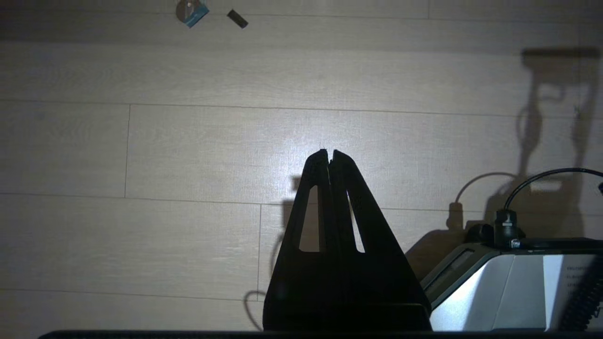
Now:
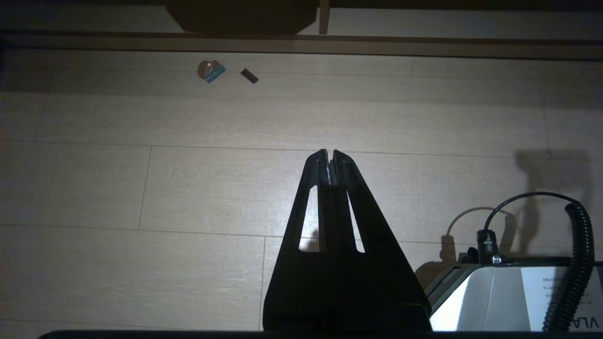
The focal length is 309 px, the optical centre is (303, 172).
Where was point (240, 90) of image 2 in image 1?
[227, 36]
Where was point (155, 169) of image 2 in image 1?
[136, 131]
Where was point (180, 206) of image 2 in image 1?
[168, 173]
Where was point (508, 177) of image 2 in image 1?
[528, 139]
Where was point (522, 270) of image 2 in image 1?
[544, 258]
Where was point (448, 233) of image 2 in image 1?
[457, 200]
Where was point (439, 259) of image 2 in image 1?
[445, 227]
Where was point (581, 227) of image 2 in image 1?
out of view
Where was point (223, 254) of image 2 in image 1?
[217, 223]
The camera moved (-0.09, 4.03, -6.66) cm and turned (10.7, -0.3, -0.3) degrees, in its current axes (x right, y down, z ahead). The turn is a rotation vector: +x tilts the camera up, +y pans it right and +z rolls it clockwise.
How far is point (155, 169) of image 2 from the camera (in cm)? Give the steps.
Same point in image 1: (136, 131)
Lens distortion: small
Without the rotation = (136, 131) rotated by (-10.7, 0.3, 0.3) degrees = (139, 188)
Disparity in y = 188 - 169 = 19 px
Pixels from centre = 188 - 172 = 16 px
Depth = (focal length * move down - pixels from centre * move ahead) / disparity = (309 * 4.03 - 16 * (-6.66)) / 19 = (1245.27 - (-106.56)) / 19 = 1351.83 / 19 = 71.1 cm
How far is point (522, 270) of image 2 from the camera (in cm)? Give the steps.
Same point in image 1: (544, 258)
Lens distortion: small
Without the rotation = (544, 258) rotated by (-10.7, 0.3, 0.3) degrees = (564, 326)
Disparity in y = 326 - 270 = 56 px
Pixels from centre = 326 - 172 = 154 px
Depth = (focal length * move down - pixels from centre * move ahead) / disparity = (309 * 4.03 - 154 * (-6.66)) / 56 = (1245.27 - (-1025.64)) / 56 = 2270.91 / 56 = 40.6 cm
